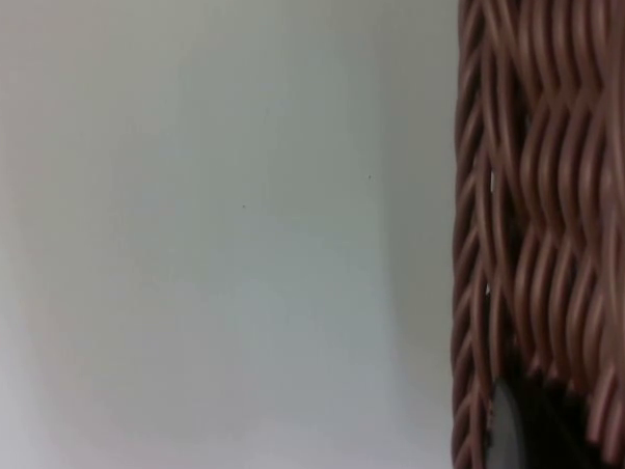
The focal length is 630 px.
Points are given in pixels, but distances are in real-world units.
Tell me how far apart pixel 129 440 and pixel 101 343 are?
40 millimetres

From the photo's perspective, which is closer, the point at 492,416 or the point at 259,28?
the point at 492,416

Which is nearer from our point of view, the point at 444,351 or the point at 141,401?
the point at 141,401

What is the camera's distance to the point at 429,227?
0.30 metres

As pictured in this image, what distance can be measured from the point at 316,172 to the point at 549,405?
0.17 m

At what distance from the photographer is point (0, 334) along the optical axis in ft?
0.75

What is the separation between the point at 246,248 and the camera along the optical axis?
0.867 ft

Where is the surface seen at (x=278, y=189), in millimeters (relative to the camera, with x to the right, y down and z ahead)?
(-14, -19, 269)

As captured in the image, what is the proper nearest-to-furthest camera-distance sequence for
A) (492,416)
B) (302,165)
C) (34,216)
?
1. (492,416)
2. (34,216)
3. (302,165)

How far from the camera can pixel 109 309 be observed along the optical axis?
243mm

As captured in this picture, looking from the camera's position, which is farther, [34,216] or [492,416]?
[34,216]

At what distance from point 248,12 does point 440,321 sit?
0.16m

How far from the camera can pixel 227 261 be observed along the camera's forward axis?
26.1cm

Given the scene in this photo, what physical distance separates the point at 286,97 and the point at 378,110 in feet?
0.15

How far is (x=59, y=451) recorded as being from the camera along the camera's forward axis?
0.24 metres

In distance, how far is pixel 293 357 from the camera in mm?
275

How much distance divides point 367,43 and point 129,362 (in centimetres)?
16.8

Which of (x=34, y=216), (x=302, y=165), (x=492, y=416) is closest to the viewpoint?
(x=492, y=416)

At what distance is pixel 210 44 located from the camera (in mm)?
255

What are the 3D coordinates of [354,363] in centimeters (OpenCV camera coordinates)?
(1.9, 5.8, 28.7)

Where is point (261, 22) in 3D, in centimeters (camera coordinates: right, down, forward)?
(-2.1, -8.7, 26.3)

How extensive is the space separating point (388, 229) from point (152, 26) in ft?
0.43

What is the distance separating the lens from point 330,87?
0.907 ft
